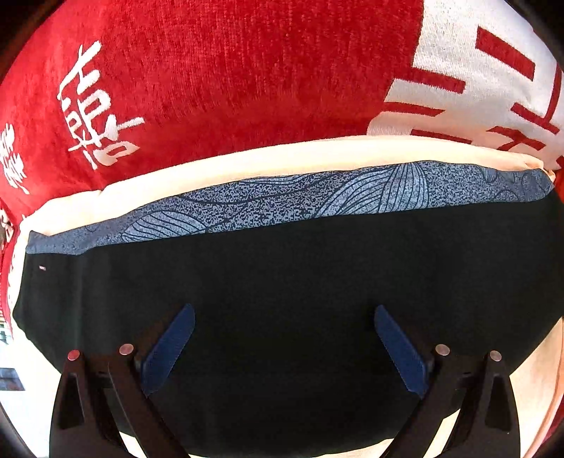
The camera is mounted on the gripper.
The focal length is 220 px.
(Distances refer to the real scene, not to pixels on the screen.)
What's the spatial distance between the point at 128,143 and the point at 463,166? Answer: 0.282 metres.
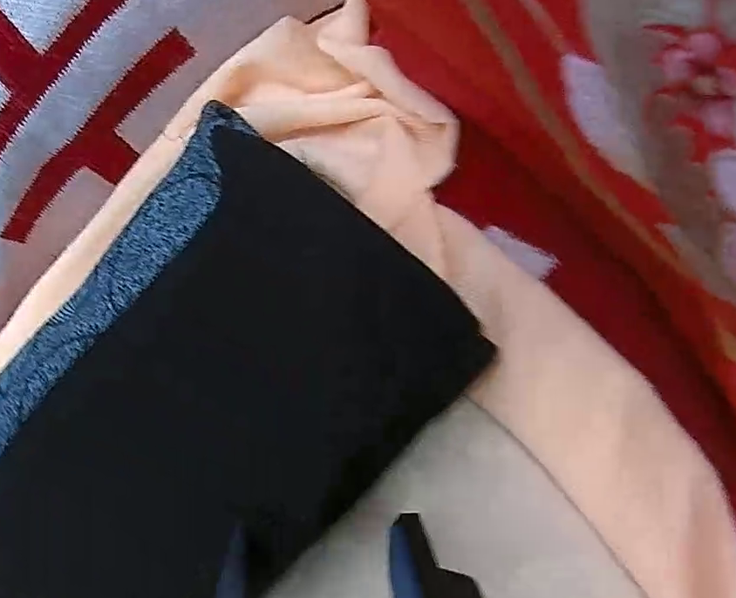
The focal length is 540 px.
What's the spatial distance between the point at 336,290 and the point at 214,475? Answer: 0.063 metres.
